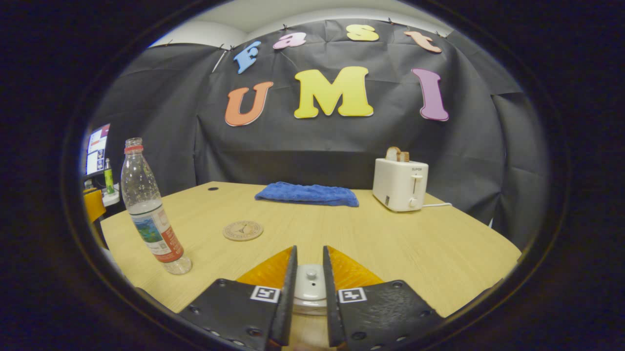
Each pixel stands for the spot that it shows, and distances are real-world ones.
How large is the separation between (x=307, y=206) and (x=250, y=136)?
1.712 feet

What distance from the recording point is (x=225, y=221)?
338mm

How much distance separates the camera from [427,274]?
0.146 metres

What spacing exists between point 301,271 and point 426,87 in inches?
31.87

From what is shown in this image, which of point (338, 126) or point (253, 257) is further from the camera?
point (338, 126)

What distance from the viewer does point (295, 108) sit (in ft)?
2.181

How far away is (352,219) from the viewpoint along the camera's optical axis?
387mm

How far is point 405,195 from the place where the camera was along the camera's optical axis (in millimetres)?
393

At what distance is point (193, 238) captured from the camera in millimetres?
232

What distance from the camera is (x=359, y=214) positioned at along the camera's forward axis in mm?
419

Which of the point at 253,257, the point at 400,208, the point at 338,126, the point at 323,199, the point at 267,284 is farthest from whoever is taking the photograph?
the point at 338,126

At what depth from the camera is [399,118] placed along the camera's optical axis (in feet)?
1.743

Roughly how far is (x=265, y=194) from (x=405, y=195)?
455mm

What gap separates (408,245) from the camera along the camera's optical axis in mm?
239

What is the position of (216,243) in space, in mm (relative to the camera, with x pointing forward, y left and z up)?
(236, 188, -141)

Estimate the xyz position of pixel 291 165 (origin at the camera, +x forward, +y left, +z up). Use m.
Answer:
(0.703, 0.101, 0.071)

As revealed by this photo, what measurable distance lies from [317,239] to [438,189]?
24.94 inches

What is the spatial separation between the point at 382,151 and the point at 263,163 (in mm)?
547

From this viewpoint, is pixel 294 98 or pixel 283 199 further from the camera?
pixel 294 98

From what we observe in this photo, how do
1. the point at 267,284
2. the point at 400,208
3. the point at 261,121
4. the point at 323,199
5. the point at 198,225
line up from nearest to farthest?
the point at 267,284 → the point at 198,225 → the point at 400,208 → the point at 323,199 → the point at 261,121

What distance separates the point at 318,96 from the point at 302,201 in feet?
1.743

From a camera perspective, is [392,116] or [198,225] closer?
[198,225]

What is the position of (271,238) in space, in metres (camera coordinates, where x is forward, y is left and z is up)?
(0.286, 0.086, -0.133)
